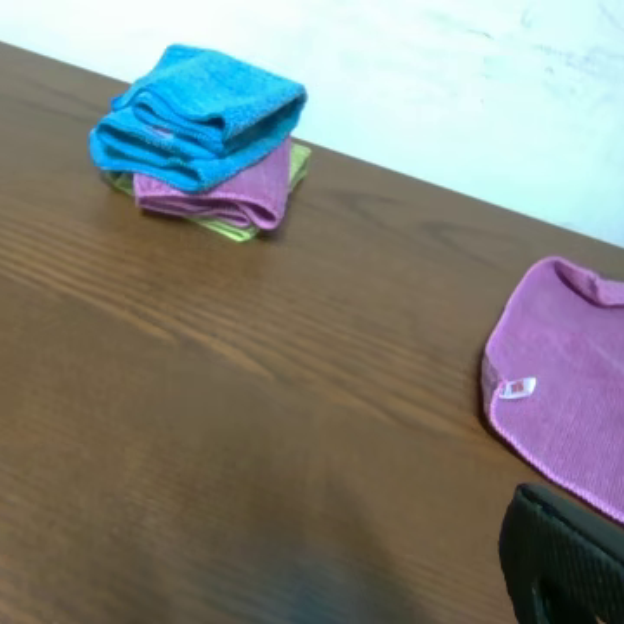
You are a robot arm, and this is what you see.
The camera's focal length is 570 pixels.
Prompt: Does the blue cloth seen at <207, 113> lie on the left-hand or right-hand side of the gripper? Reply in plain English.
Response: Left, that's it.

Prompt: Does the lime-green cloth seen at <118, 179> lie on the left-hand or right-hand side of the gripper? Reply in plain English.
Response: Left, that's it.

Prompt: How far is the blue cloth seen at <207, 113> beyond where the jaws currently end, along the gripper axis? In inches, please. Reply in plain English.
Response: Approx. 13.1 in.

